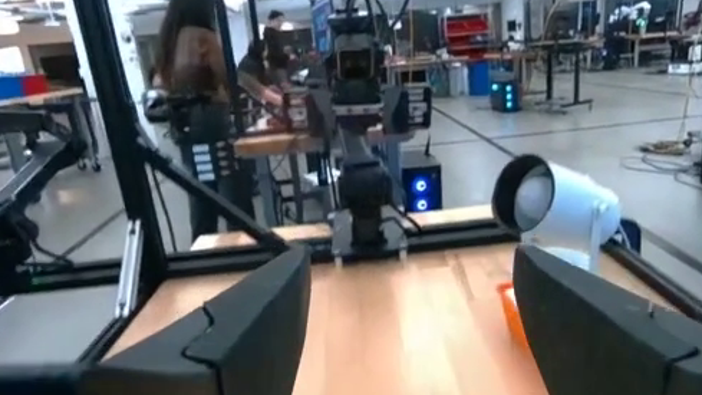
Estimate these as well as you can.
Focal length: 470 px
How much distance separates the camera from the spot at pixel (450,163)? 4.358 meters.
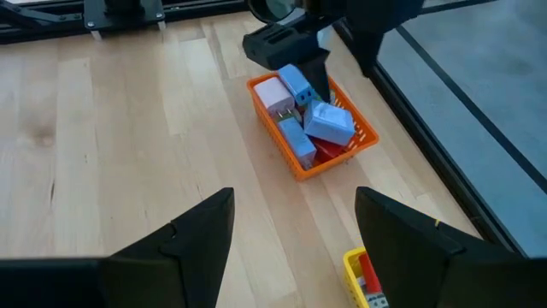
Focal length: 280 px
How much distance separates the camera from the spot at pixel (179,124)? 0.393 meters.
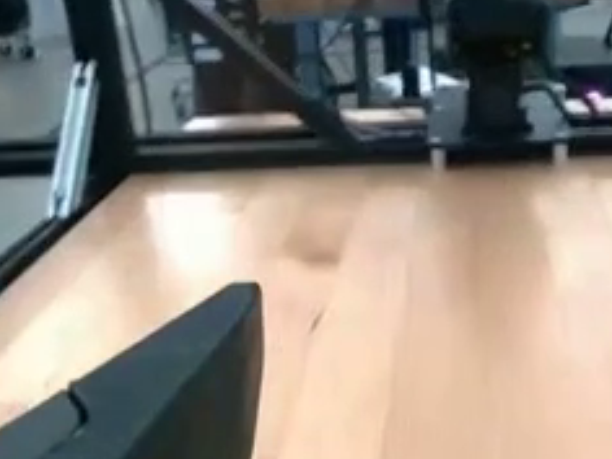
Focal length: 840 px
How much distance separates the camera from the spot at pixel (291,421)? 0.424 meters.
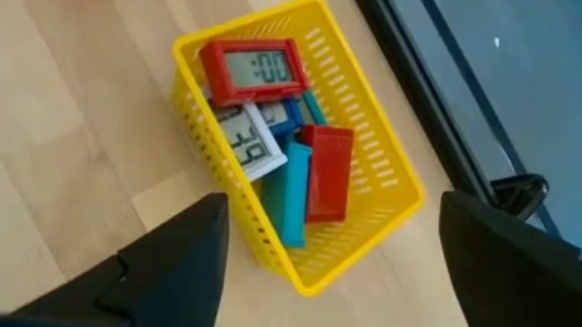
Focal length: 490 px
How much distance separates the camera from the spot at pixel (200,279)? 0.085 meters.
